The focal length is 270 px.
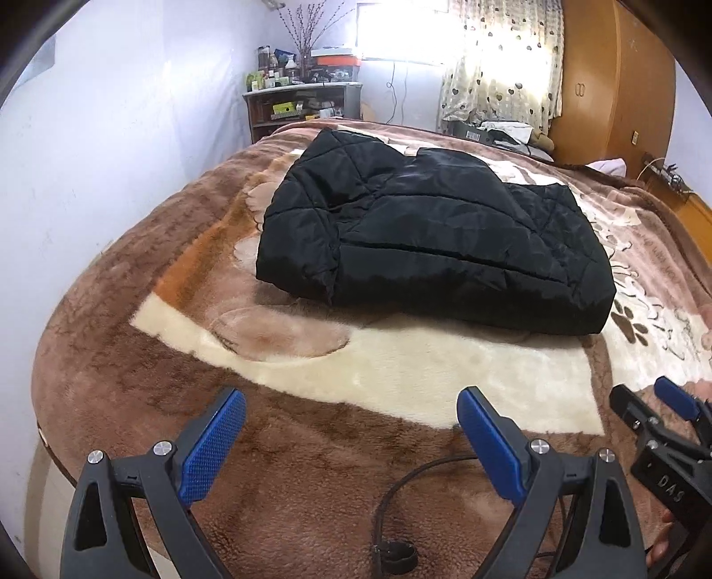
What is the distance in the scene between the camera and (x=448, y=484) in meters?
0.183

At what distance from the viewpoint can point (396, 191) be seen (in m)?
0.306

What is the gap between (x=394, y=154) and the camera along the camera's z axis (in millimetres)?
344

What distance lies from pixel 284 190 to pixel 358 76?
204.3 centimetres

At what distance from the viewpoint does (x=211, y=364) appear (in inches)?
9.87

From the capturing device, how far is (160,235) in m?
0.358

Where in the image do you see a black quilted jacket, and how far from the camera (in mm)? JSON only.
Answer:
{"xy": [427, 232], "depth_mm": 280}

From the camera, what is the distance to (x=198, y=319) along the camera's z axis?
290 millimetres

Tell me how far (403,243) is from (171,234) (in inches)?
14.33

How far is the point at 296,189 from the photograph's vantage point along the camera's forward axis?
1.035ft

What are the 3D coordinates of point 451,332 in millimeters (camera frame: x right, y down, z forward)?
(115, 25, 304)

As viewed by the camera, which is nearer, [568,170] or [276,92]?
[568,170]

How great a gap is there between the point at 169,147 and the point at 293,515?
5.646 ft

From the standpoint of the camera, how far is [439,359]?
282mm

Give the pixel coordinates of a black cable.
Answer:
(396, 485)

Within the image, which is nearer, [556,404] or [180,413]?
[180,413]

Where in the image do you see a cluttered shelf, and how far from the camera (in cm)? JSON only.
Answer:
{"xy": [303, 103], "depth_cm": 150.4}

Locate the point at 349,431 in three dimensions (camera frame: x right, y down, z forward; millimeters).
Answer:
(-4, 104, 222)

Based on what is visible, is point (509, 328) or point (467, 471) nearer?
point (467, 471)

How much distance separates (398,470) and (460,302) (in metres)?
0.187
